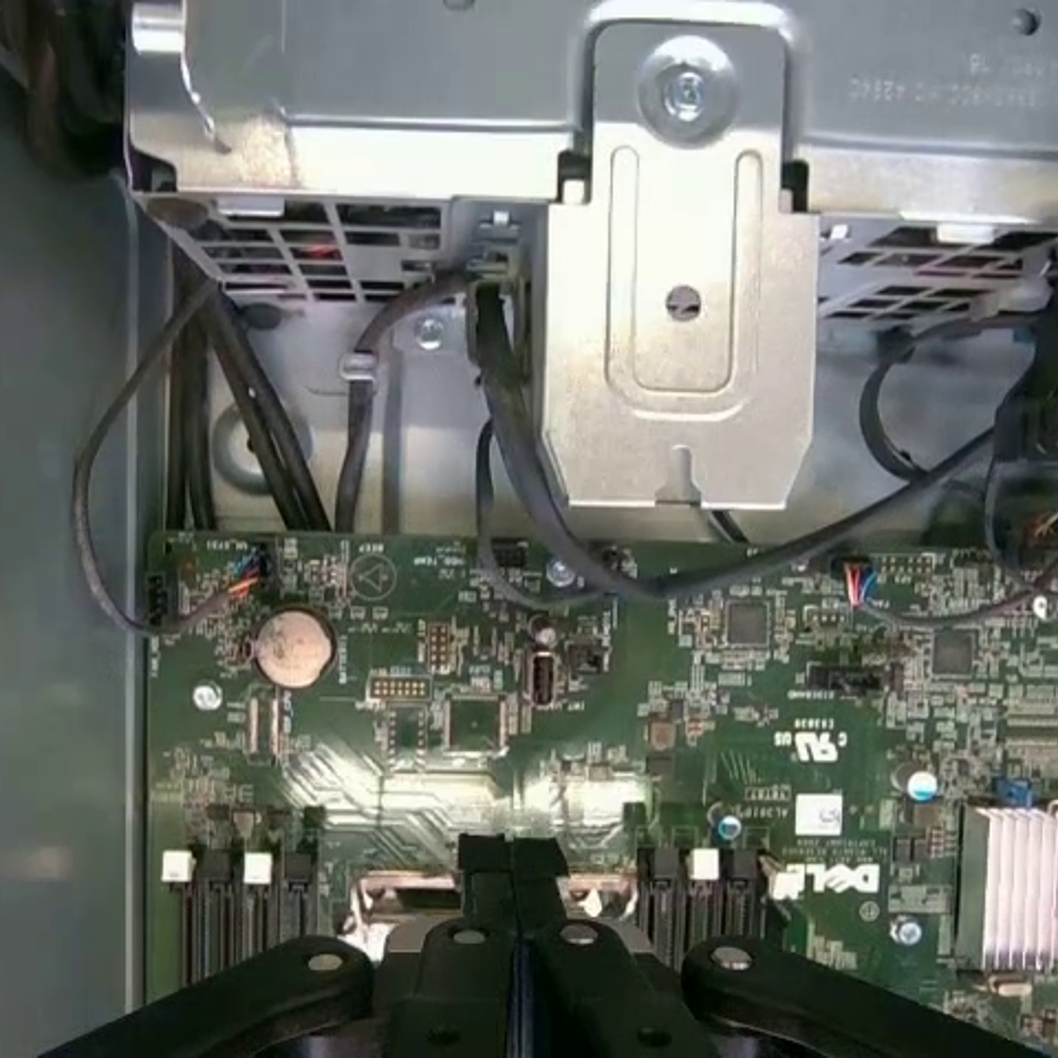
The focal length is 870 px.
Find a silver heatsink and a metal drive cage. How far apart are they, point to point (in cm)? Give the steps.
Silver heatsink: pixel (1052, 882), depth: about 23.6 cm
Metal drive cage: pixel (682, 265), depth: about 15.3 cm
Offset in the image plane: about 18.8 cm
Depth offset = 23.6 - 15.3 = 8.3 cm
Straight-line distance = sqrt(offset in the image plane^2 + depth offset^2) = sqrt(18.8^2 + 8.3^2) = 20.6 cm
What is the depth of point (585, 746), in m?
0.241
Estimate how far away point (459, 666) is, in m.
0.239
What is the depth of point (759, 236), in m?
0.154
